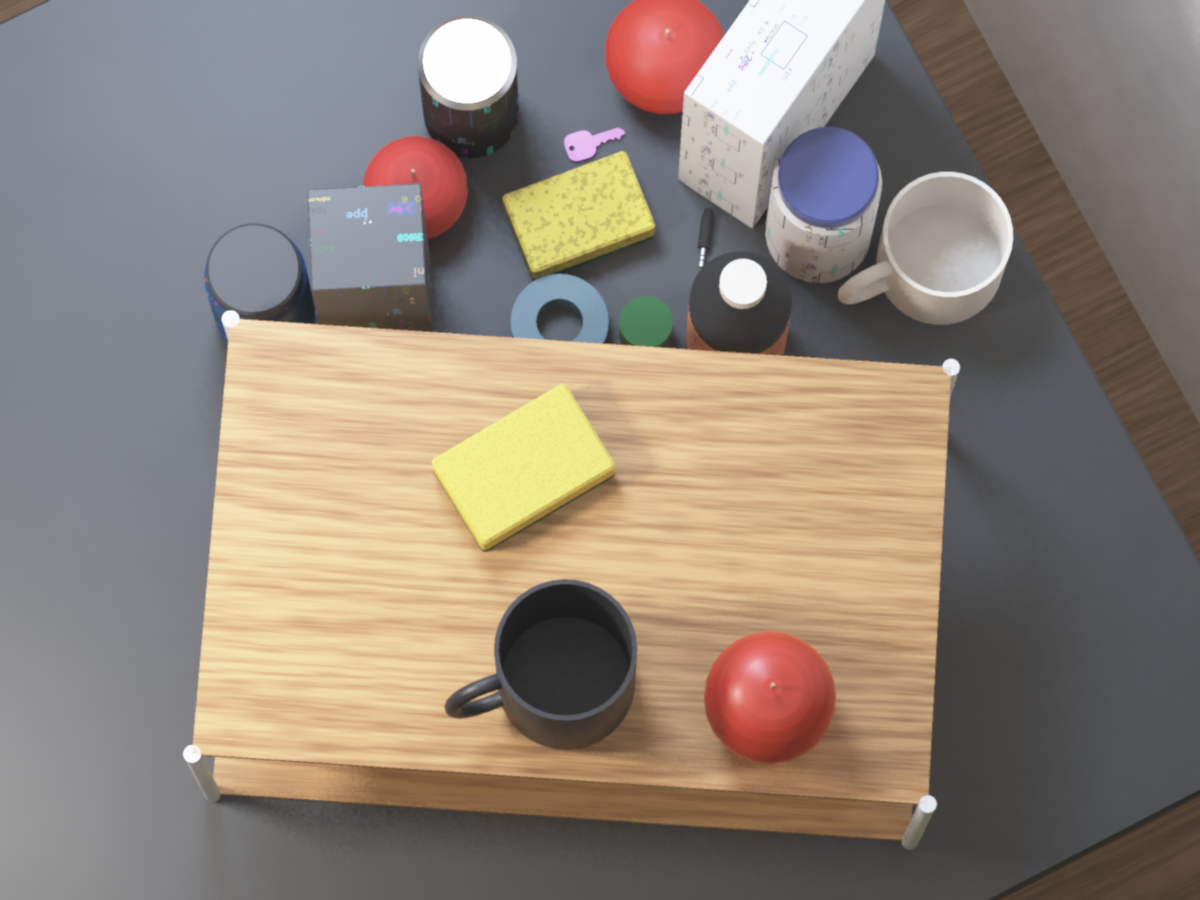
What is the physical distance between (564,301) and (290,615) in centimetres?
34.1

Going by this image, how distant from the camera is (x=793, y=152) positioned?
3.108m

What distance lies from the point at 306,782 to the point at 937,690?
16.84 inches

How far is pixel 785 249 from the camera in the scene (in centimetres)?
318.8

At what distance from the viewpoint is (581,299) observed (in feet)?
10.562

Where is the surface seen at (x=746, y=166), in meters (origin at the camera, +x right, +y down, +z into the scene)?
(0.097, -0.187, 3.122)

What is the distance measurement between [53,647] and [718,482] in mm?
481

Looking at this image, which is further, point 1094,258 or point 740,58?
point 1094,258

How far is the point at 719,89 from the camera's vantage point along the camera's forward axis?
10.036 ft

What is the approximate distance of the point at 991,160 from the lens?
3.927 metres

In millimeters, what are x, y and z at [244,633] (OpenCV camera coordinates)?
(-227, 117, 3014)

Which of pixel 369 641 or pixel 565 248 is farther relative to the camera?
pixel 565 248

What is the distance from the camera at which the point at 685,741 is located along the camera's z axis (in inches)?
118.11

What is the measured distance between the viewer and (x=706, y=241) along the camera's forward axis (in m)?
3.240

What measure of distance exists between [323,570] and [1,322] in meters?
0.354

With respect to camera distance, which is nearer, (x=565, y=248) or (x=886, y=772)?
(x=886, y=772)

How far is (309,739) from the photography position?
2.999 m
